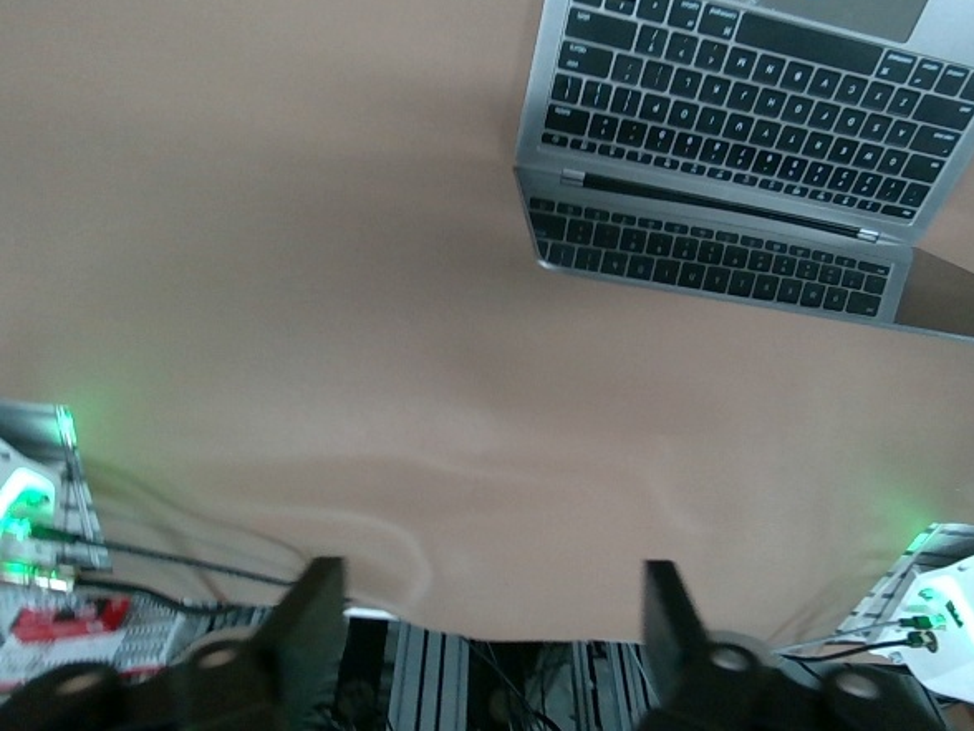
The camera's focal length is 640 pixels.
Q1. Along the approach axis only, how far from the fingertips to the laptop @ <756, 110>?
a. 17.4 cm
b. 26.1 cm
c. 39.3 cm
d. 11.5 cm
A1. b

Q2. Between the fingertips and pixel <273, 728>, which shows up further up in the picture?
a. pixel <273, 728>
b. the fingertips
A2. b

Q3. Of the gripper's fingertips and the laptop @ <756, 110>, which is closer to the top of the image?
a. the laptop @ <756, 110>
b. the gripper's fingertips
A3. a

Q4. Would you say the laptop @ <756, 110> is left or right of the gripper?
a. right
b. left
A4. a

